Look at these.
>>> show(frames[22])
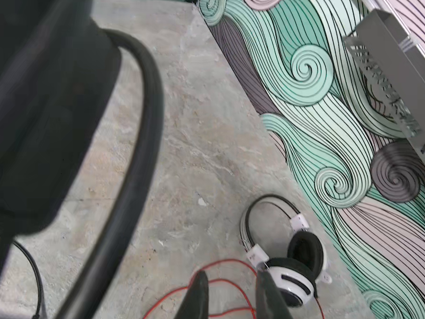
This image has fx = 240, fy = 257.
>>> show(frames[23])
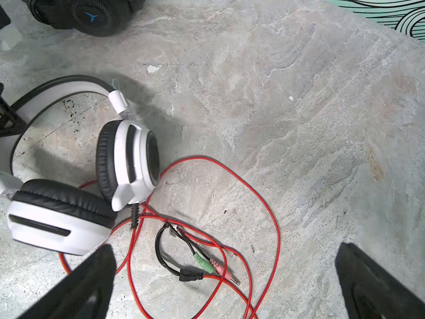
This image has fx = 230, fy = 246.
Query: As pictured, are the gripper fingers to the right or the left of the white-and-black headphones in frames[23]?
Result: right
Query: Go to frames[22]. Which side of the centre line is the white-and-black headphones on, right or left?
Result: right
